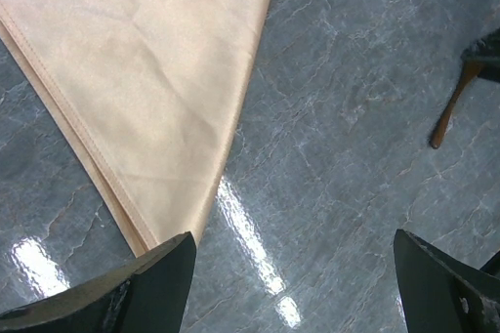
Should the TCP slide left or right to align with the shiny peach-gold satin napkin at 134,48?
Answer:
Confirmed: left.
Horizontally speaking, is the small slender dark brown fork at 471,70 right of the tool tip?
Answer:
yep
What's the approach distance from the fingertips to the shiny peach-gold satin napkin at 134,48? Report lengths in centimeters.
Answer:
Estimated 18.7cm.
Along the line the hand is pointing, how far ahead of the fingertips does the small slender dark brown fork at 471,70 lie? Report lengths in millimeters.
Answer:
Something like 327mm.
